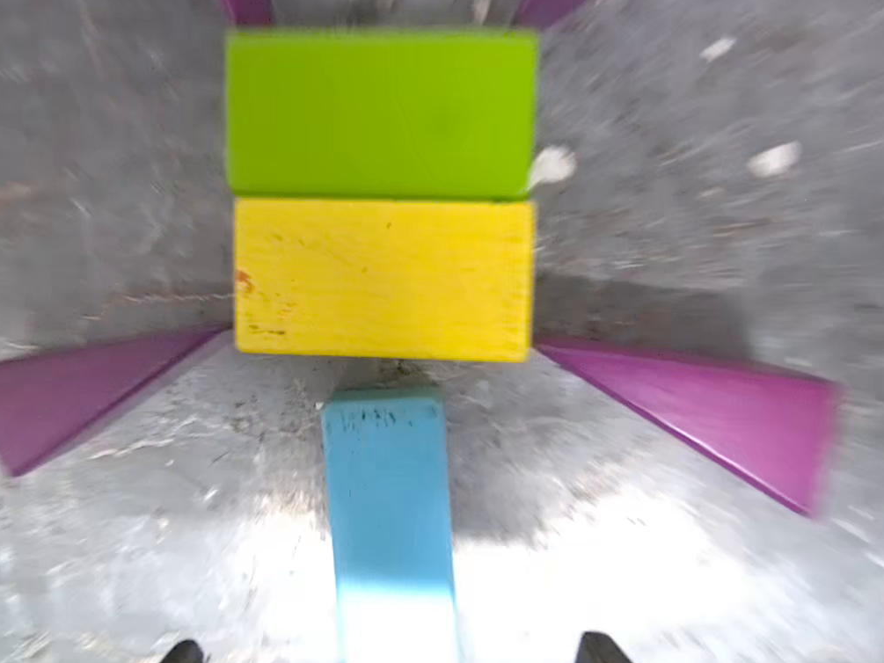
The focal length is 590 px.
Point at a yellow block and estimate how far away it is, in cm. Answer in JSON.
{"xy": [380, 275], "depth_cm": 11.8}
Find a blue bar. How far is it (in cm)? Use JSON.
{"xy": [395, 573], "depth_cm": 13.9}
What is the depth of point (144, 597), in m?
0.16
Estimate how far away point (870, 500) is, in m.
0.14
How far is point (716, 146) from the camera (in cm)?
13.9
